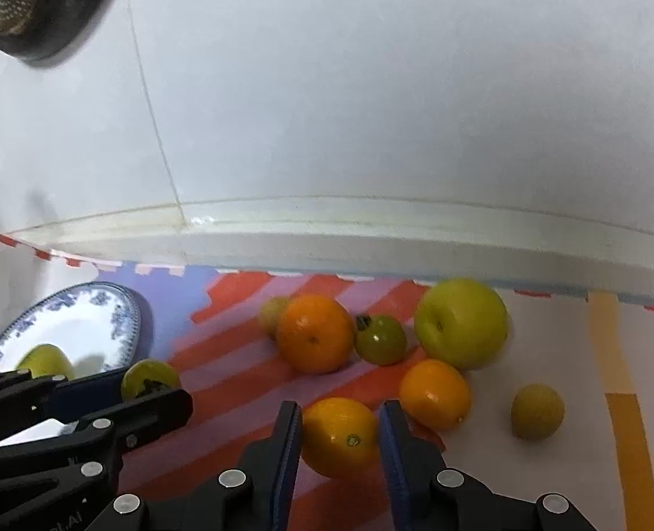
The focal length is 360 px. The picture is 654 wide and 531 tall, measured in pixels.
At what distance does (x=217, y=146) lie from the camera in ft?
0.770

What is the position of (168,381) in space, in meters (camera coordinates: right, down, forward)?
(-0.072, 0.050, 0.143)

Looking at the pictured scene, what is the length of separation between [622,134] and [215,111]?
25.6cm

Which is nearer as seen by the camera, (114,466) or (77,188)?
(114,466)

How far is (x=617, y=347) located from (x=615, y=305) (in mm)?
32

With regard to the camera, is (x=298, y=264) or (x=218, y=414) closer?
(x=218, y=414)

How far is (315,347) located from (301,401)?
3.2 centimetres

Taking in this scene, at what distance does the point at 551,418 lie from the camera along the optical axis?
12.7cm

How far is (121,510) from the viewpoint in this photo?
0.054 metres

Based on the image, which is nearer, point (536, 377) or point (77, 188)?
point (536, 377)

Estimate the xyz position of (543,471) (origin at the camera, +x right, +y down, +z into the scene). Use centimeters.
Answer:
(10.0, 9.1, 12.1)

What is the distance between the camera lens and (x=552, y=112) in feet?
0.521

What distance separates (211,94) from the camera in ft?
0.693

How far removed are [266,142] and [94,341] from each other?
0.197 metres

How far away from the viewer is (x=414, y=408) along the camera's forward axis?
5.79 inches

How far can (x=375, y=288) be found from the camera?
231 millimetres

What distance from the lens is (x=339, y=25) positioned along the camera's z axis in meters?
0.168

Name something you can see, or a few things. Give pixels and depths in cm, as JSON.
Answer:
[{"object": "small green tomato", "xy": [381, 340], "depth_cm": 18.0}, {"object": "orange fruit", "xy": [339, 436], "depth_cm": 10.7}, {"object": "small yellowish fruit", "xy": [538, 412], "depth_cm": 13.0}, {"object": "green apple", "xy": [461, 322], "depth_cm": 15.9}]
